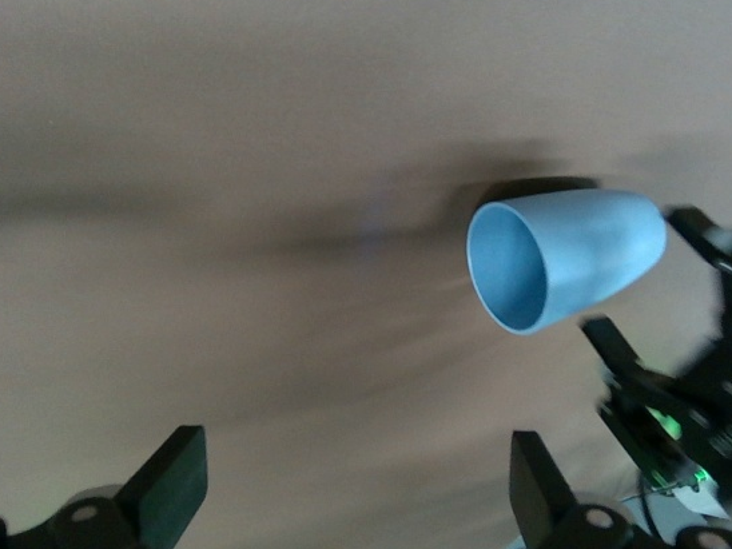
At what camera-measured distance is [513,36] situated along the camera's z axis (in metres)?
0.245

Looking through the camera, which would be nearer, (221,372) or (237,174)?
(237,174)

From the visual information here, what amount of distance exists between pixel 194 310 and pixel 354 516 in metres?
0.353

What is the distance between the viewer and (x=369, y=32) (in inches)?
8.72

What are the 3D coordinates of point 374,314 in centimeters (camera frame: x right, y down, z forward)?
(0.6, 2.6, 34.5)

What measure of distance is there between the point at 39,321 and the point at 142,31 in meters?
0.155

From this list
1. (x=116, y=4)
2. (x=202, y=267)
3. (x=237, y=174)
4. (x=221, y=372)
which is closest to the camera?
(x=116, y=4)

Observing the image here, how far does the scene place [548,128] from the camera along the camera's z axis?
0.950 feet

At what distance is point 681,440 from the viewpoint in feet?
0.898

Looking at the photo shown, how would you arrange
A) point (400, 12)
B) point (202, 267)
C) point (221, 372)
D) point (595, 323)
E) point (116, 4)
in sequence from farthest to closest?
point (595, 323) → point (221, 372) → point (202, 267) → point (400, 12) → point (116, 4)

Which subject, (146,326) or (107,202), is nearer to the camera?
(107,202)

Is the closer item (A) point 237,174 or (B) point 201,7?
(B) point 201,7

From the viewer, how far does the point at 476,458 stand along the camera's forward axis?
1.825ft

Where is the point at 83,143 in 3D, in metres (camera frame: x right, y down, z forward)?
(-0.115, -0.054, 0.215)

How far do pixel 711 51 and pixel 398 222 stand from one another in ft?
0.691

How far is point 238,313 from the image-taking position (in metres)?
0.305

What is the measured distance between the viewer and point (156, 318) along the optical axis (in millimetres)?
287

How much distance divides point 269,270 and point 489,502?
518mm

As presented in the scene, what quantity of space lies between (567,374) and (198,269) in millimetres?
374

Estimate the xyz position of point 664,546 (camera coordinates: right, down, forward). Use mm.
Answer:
(61, 55, 103)

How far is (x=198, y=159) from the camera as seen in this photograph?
23.5 centimetres

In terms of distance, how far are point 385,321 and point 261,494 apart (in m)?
0.211

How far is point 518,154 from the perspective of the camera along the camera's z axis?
294 millimetres
